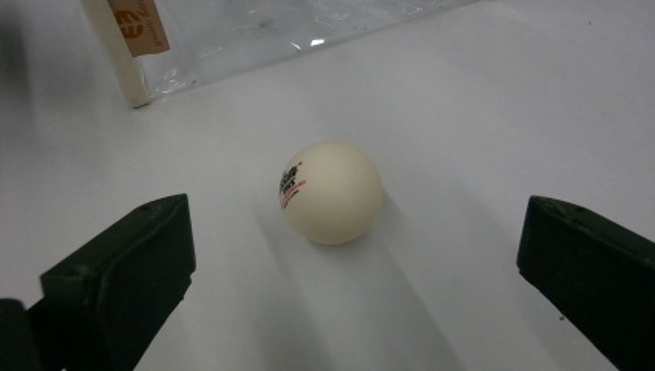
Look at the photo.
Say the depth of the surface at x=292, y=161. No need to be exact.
approximately 12 centimetres
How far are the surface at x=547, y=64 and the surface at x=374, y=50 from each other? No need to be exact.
approximately 10 centimetres
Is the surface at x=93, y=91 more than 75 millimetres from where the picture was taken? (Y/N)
Y
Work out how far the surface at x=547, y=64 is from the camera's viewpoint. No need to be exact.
approximately 20 centimetres
